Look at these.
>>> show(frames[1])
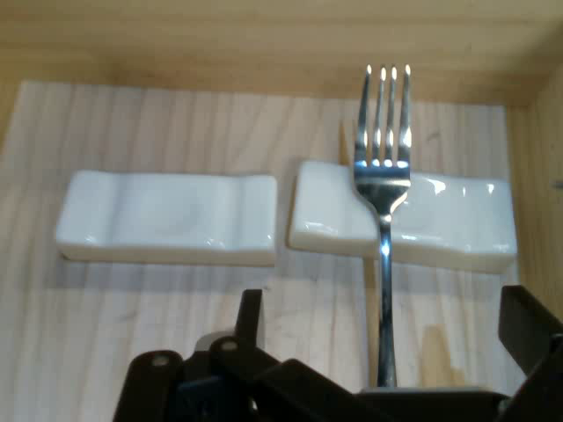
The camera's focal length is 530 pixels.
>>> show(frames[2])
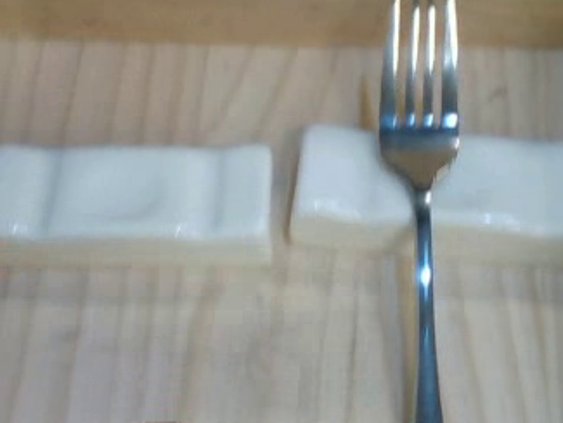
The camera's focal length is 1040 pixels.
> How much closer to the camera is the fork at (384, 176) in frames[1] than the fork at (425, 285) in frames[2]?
0.098 m.
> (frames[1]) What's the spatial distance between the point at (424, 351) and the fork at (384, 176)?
Roughly 0.085 m.
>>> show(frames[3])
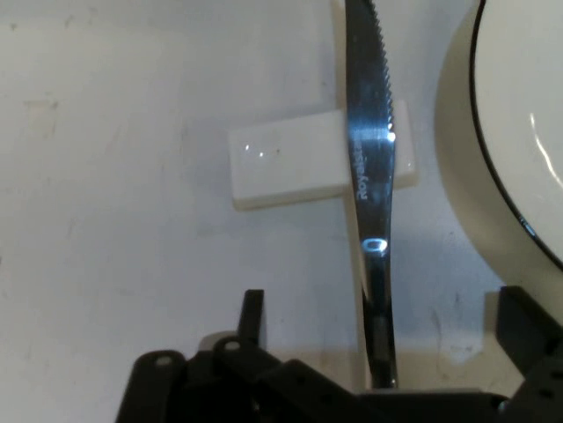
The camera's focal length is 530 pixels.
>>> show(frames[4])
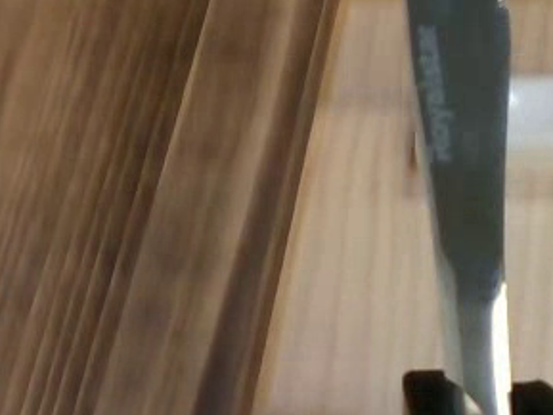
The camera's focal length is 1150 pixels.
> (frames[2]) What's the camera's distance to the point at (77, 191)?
Roughly 0.371 m.
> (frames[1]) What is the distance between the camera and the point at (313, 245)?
Roughly 0.265 m.
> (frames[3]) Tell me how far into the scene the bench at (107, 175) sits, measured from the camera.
Roughly 0.246 m.
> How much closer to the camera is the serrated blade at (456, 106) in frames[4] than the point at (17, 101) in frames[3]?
0.102 m.
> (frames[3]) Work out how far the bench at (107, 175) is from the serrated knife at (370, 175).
Roughly 0.122 m.
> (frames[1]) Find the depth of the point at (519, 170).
Roughly 0.282 m.
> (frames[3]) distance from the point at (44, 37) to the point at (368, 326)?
Roughly 0.209 m.
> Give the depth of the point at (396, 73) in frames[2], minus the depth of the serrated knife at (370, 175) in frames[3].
0.168 m.
